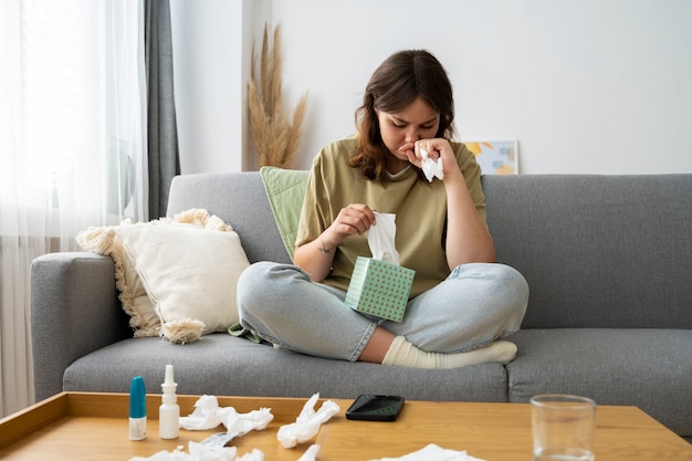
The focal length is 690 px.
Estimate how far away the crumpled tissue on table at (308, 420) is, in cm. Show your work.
Edge pixels: (283, 447), (331, 399)
Actual span parallel to the image plane ≈ 9.7 cm
Span in pixels = √((331 - 283)² + (447 - 399)²) = 68 px
Depth = focal length · actual span / span in pixels = 690 · 9.7 / 68 = 98.4 cm
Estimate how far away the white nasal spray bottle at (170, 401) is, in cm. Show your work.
Edge pixels: (169, 364), (169, 439)
Actual span parallel to the image plane ≈ 11.4 cm
Span in pixels = 439 - 364 = 75 px
Depth = focal length · actual span / span in pixels = 690 · 11.4 / 75 = 104.9 cm
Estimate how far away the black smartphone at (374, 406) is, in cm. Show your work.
Edge pixels: (349, 407), (402, 409)
Actual span parallel to the image plane ≈ 8.4 cm
Span in pixels = √((402 - 349)² + (409 - 407)²) = 53 px
Depth = focal length · actual span / span in pixels = 690 · 8.4 / 53 = 109.4 cm
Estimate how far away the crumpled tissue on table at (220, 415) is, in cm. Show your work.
Edge pixels: (180, 417), (271, 421)
Actual span parallel to the image plane ≈ 14.2 cm
Span in pixels = √((271 - 180)² + (421 - 417)²) = 91 px
Depth = focal length · actual span / span in pixels = 690 · 14.2 / 91 = 107.7 cm
